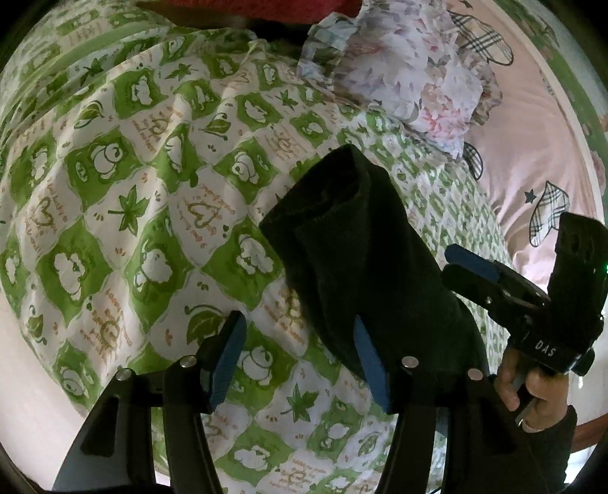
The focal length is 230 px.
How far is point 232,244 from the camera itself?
0.437ft

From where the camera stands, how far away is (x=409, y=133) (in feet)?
1.07

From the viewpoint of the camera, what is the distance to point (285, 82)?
20.2cm

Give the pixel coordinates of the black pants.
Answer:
[353,243]

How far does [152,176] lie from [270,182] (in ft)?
0.27

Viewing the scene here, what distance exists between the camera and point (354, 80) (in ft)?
0.78

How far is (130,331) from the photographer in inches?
3.30

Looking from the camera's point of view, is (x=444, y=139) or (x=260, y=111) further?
(x=444, y=139)

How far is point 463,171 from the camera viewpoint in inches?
16.45

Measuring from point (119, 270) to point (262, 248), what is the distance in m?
0.09

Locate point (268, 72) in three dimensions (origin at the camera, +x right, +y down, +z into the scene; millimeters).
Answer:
(-32, -191, 187)

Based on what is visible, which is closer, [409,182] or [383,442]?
[383,442]

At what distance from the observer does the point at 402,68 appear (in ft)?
0.72

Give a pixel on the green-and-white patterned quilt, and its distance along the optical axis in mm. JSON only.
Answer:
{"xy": [133, 198], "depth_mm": 102}

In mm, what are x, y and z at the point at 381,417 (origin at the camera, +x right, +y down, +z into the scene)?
(69, 134, 152)

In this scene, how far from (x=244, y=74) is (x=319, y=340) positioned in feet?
0.77

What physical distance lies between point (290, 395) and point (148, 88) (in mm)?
232

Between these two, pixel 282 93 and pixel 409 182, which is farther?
pixel 409 182

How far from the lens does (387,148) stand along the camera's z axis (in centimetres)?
28.3

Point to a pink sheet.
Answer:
[531, 133]
